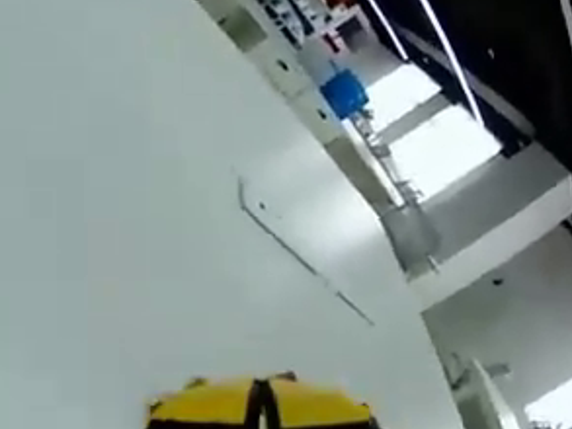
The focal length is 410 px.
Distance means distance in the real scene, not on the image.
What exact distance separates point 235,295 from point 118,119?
17.6 cm

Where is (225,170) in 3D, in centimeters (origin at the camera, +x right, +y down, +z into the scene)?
(-6.8, -5.0, 45.9)

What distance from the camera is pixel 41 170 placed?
0.210 m

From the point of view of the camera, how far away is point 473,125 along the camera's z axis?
18.894 feet

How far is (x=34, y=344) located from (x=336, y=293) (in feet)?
1.489

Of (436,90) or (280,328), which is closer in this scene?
(280,328)

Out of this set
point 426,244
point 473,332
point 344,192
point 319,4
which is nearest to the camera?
point 344,192

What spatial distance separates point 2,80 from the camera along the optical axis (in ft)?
0.687

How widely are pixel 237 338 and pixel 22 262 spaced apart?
170 mm

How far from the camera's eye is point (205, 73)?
0.618 m

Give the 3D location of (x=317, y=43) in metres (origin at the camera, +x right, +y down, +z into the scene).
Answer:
(0.251, -1.297, 2.939)

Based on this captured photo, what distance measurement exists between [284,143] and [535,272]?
16.424 ft

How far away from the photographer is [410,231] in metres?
3.029

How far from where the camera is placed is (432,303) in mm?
4627

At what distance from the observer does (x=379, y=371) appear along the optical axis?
1.774 ft

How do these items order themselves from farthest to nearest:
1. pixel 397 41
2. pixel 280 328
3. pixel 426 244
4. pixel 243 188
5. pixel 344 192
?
1. pixel 397 41
2. pixel 426 244
3. pixel 344 192
4. pixel 243 188
5. pixel 280 328

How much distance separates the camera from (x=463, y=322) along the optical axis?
4.756 meters

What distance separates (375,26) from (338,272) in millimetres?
6989

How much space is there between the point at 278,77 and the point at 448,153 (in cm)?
425.1

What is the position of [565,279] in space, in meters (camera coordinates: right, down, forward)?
(3.536, 0.829, 4.268)

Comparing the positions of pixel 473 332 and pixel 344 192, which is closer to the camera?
pixel 344 192

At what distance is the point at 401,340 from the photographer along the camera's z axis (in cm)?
75.3

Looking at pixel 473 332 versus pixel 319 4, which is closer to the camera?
pixel 473 332
